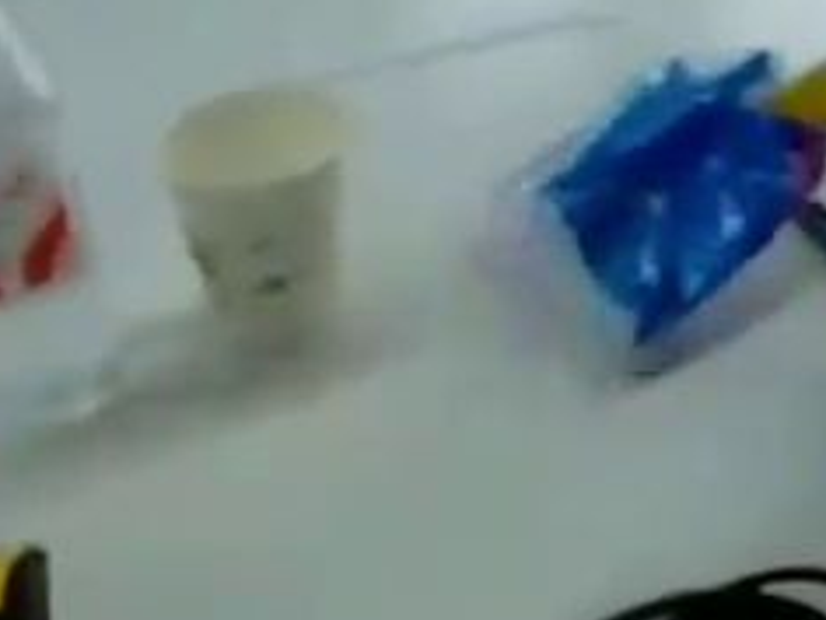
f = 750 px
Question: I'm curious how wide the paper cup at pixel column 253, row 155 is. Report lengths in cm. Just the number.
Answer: 5.5

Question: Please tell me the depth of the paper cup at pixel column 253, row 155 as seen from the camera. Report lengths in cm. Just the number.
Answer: 26.2

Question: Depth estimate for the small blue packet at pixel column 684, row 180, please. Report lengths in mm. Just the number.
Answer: 287

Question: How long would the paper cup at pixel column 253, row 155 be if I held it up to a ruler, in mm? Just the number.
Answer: 94

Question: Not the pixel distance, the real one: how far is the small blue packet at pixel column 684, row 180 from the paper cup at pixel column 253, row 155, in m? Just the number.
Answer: 0.166

